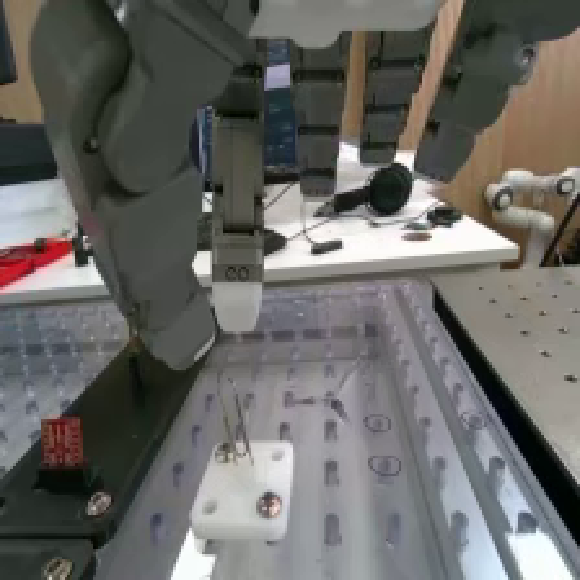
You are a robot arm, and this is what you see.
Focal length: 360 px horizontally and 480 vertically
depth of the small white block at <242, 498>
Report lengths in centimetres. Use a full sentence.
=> From the lens, the small white block at <242, 498> is about 14.9 centimetres away.
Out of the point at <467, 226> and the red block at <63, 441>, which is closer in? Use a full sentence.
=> In this photo, of the point at <467, 226> and the red block at <63, 441>, the one closer to the camera is the red block at <63, 441>.
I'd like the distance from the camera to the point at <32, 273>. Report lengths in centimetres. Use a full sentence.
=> The estimated depth of the point at <32, 273> from the camera is 80.7 centimetres.
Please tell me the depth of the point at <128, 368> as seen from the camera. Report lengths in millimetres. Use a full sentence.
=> The camera sees the point at <128, 368> at a depth of 248 millimetres.
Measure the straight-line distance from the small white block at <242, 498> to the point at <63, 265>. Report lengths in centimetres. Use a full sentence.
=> As the crow flies, the small white block at <242, 498> to the point at <63, 265> is 86.9 centimetres.
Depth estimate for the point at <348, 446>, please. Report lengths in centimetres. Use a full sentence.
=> From the viewpoint of this photo, the point at <348, 446> is 17.9 centimetres away.
